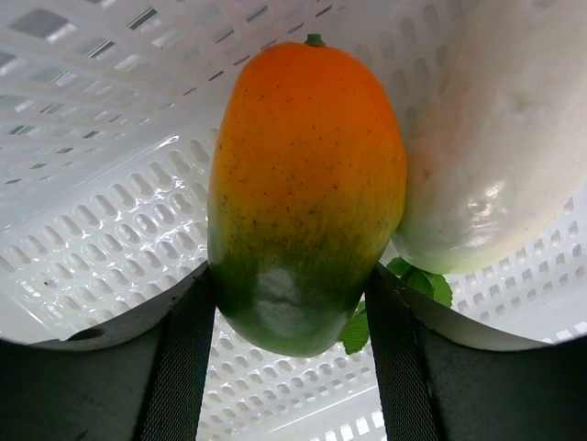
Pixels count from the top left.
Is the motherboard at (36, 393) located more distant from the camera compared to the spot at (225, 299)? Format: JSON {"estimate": null}
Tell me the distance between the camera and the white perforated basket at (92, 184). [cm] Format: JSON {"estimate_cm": 14.7}
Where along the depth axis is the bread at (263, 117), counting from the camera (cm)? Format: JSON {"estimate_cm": null}
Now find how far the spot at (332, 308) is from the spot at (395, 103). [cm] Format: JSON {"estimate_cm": 8.7}
